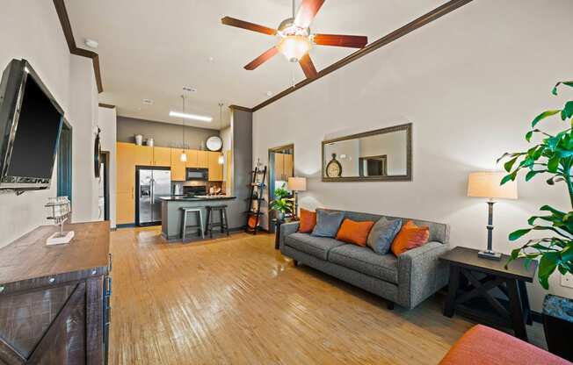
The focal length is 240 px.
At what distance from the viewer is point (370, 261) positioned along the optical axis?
254 cm

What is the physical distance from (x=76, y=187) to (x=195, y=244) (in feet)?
7.20

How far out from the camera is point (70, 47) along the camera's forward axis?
344cm

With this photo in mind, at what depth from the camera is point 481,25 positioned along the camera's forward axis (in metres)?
2.43

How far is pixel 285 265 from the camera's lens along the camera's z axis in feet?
12.0

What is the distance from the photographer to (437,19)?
2.75 meters

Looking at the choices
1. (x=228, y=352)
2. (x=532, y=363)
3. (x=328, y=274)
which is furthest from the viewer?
(x=328, y=274)

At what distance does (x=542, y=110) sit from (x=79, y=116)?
5606mm

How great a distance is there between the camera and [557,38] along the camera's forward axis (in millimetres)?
2051

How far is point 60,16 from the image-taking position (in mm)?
2793

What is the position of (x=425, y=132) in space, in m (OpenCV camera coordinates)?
(1.70, -0.61, 2.88)

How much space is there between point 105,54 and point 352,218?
460 centimetres

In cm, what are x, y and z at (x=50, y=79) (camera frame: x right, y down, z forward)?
(-245, -107, 245)

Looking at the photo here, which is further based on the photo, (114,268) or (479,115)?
(114,268)

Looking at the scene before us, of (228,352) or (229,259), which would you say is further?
(229,259)

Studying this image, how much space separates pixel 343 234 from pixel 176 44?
11.9 feet

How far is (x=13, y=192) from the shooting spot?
1628mm

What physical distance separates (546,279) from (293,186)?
3432 millimetres

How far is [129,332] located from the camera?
2.05m

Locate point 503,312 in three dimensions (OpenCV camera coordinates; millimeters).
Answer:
(1855, 1117, 2021)

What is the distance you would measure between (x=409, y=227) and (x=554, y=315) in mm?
1207

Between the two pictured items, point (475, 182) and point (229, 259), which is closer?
point (475, 182)

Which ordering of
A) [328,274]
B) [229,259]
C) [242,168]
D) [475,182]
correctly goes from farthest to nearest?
[242,168], [229,259], [328,274], [475,182]
